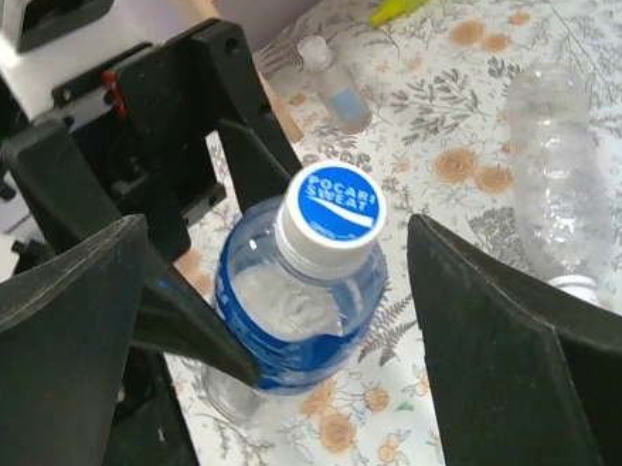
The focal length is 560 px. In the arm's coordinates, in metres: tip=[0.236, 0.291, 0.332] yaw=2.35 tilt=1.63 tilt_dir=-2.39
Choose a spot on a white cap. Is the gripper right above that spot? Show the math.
White cap: at (332, 214)
Spot straight below the gripper: (313, 272)
Gap right in the picture ≈ 0.011 m
Gap up in the picture ≈ 0.010 m
Picture right, in the arm's axes = (cos(yaw), sin(yaw)) = (cos(2.35), sin(2.35)) = (-0.703, 0.711)
Picture up, in the arm's axes = (-sin(yaw), cos(yaw)) = (-0.711, -0.703)
Move = gap right × picture right + gap up × picture up = 0.011 × (-0.703, 0.711) + 0.010 × (-0.711, -0.703) = (-0.015, 0.001) m
New position = tip + move = (0.236, 0.291) + (-0.015, 0.001) = (0.221, 0.292) m
Length of the move = √((-0.015)² + 0.001²) = 0.015 m
Lined up (within 0.02 m)? 0.015 < 0.02, so yes
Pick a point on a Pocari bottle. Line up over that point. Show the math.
Pocari bottle: at (301, 279)
Spot straight below the gripper: (313, 272)
Gap right in the picture ≈ -0.009 m
Gap up in the picture ≈ 0.006 m
Picture right, in the arm's axes = (cos(yaw), sin(yaw)) = (cos(2.35), sin(2.35)) = (-0.703, 0.711)
Picture up, in the arm's axes = (-sin(yaw), cos(yaw)) = (-0.711, -0.703)
Move = gap right × picture right + gap up × picture up = -0.009 × (-0.703, 0.711) + 0.006 × (-0.711, -0.703) = (0.002, -0.011) m
New position = tip + move = (0.236, 0.291) + (0.002, -0.011) = (0.238, 0.280) m
Length of the move = √(0.002² + (-0.011)²) = 0.011 m
Lined up before the move (within 0.02 m)? 0.011 < 0.02, so yes
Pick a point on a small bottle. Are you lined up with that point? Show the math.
Small bottle: at (339, 91)
Spot straight below the gripper: (313, 272)
Gap right in the picture ≈ -0.057 m, ignoring height (the point only appears right of the landing spot because of the viewpoint)
Gap up in the picture ≈ 0.352 m
Picture right, in the arm's axes = (cos(yaw), sin(yaw)) = (cos(2.35), sin(2.35)) = (-0.703, 0.711)
Picture up, in the arm's axes = (-sin(yaw), cos(yaw)) = (-0.711, -0.703)
Move = gap right × picture right + gap up × picture up = -0.057 × (-0.703, 0.711) + 0.352 × (-0.711, -0.703) = (-0.210, -0.288) m
New position = tip + move = (0.236, 0.291) + (-0.210, -0.288) = (0.026, 0.003) m
Length of the move = √((-0.210)² + (-0.288)²) = 0.356 m
Lined up (within 0.02 m)? 0.356 ≥ 0.02, so no
